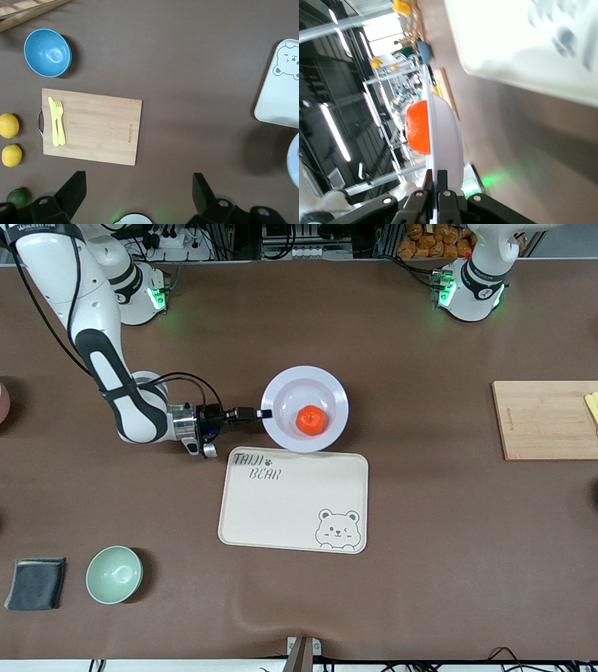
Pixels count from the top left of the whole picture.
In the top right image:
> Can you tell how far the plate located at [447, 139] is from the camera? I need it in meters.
~0.162 meters
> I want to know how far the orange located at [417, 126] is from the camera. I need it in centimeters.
~21.0 centimeters
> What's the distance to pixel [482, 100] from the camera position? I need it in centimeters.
~37.9 centimeters
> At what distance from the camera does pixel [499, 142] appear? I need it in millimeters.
~363 millimeters
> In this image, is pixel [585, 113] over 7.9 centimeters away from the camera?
yes
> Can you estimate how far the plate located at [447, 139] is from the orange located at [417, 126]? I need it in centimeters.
~6.0 centimeters
